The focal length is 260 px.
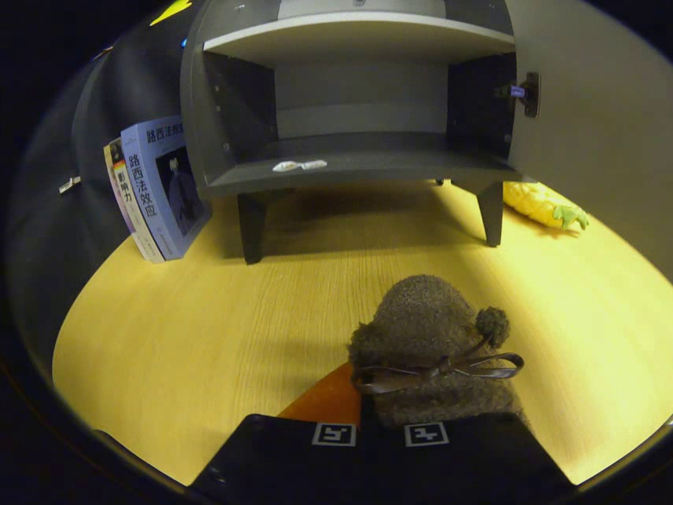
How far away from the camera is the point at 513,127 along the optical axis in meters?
0.203

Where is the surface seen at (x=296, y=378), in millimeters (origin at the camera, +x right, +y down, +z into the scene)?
(-37, 117, 187)

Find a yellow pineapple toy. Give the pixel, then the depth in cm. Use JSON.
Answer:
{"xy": [543, 206], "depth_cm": 29.8}

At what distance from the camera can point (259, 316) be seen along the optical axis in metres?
0.253

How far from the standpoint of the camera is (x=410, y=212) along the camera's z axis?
41.2 centimetres

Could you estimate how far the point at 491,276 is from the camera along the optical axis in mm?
259

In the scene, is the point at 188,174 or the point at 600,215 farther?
the point at 188,174

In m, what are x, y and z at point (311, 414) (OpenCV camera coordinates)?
(-0.014, 0.076, 0.086)

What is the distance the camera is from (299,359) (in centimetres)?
20.4

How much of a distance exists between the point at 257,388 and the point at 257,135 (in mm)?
383

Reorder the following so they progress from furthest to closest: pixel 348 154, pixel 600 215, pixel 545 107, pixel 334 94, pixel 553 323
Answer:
pixel 334 94, pixel 348 154, pixel 553 323, pixel 545 107, pixel 600 215

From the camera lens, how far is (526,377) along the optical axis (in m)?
0.144

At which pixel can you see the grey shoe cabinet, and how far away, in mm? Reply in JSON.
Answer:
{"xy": [354, 110], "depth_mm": 420}

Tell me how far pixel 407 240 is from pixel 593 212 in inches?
9.59

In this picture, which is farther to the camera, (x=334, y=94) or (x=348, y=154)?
(x=334, y=94)

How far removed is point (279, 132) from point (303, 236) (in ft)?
0.853

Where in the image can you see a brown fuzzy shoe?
(429, 338)

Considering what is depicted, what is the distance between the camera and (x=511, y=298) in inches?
8.85

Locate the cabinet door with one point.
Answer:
(621, 157)

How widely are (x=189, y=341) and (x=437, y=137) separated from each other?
1.627 ft

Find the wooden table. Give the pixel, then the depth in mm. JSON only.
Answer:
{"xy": [189, 314], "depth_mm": 263}

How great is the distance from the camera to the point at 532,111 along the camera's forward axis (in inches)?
6.27
